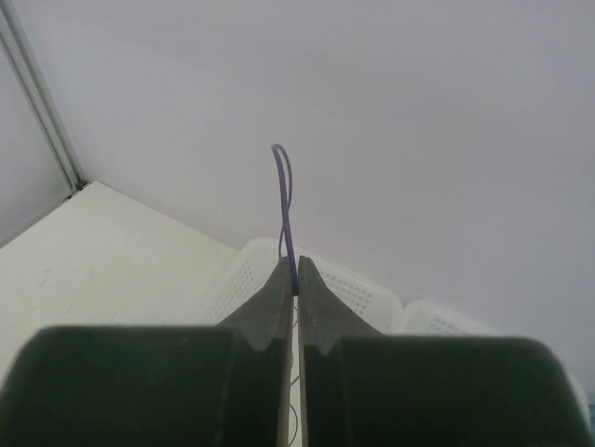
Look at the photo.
The camera sees the point at (522, 250) at a depth of 42.8 cm.
The vector from the point at (468, 251) to the point at (284, 285) has a length of 41.4 cm.
Measured from the camera, the point at (473, 99) is 34.5 cm away.
The depth gap between the point at (284, 285) and the farther point at (309, 223) is 44.7 cm.
